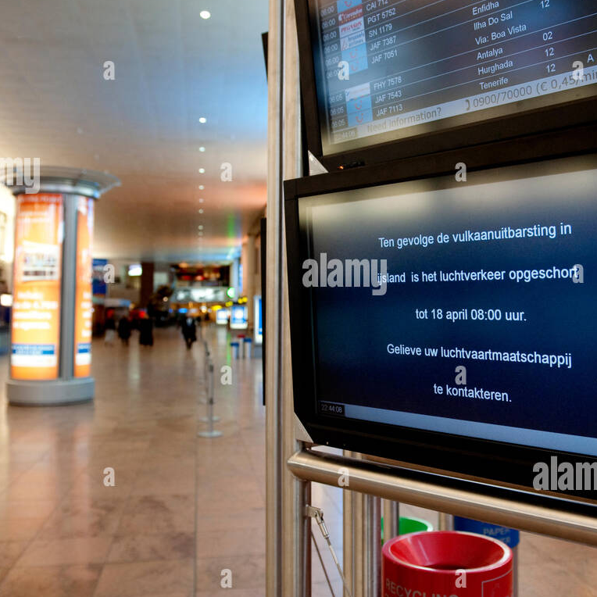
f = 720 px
closest between the flight information display screen seen at [516, 307] and the red recycling bin seen at [447, 575]:
the flight information display screen
